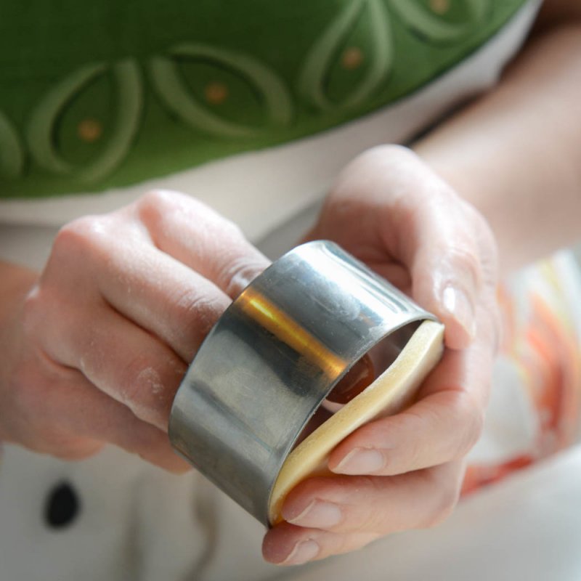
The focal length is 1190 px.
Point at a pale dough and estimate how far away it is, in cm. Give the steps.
Location: (362, 412)
Edge pixels: (269, 503), (443, 332)
Size in pixels = sqrt((443 - 269)^2 + (503 - 332)^2) = 244 px
Physical size: about 6.9 cm
Distance from the camera = focal length * physical size / size in pixels = 1190 * 6.9 / 244 = 33.7 cm
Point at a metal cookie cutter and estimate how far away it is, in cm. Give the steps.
Location: (295, 372)
Edge pixels: (200, 470), (387, 282)
Size in pixels = sqrt((387 - 200)^2 + (470 - 282)^2) = 265 px
Physical size: about 7.2 cm
Distance from the camera = focal length * physical size / size in pixels = 1190 * 7.2 / 265 = 32.3 cm
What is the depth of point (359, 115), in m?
0.483
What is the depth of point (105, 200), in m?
0.460
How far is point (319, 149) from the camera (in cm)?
48.6
